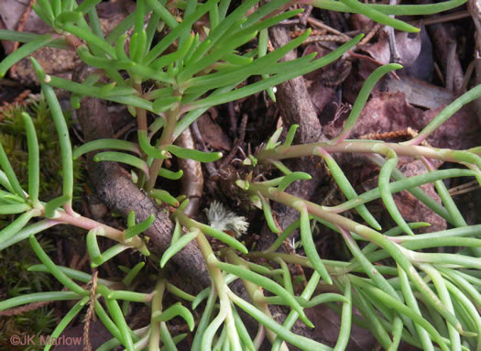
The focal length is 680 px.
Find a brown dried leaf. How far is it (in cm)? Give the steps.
Position in the image: (213, 134)
Endpoints: (199, 118), (228, 149)
Apparent size = sqrt((228 - 199)^2 + (149 - 118)^2) = 42 px
Actual size ≈ 2.2 cm
Distance = focal length * actual size / apparent size = 680 * 2.2 / 42 = 35.6 cm
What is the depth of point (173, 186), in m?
0.334
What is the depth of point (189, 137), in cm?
32.6
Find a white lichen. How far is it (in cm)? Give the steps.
Position in the image: (225, 219)
Endpoints: (204, 209), (246, 230)
Apparent size = sqrt((246 - 204)^2 + (230 - 209)^2) = 47 px
Actual size ≈ 2.2 cm
Distance = focal length * actual size / apparent size = 680 * 2.2 / 47 = 31.8 cm
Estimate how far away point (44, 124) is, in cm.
32.9
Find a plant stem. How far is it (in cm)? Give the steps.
Position in the image: (163, 143)
Endpoints: (147, 191), (177, 105)
Apparent size = sqrt((177 - 147)^2 + (191 - 105)^2) = 91 px
Actual size ≈ 3.6 cm
Distance = focal length * actual size / apparent size = 680 * 3.6 / 91 = 26.9 cm
